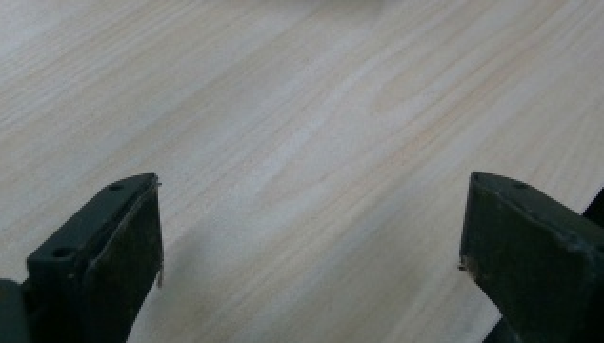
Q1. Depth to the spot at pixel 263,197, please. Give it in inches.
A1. About 4.8 in.

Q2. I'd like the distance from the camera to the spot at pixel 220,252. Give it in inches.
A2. About 4.5 in.

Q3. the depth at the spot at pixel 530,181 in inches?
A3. About 5.2 in.

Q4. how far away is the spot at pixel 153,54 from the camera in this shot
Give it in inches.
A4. About 5.4 in.

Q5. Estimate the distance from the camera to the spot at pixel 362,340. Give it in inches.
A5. About 4.2 in.

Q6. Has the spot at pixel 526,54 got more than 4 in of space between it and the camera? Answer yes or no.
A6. Yes.

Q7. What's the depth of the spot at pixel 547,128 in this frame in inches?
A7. About 5.5 in.

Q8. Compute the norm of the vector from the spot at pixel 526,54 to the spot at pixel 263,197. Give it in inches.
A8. About 4.3 in.

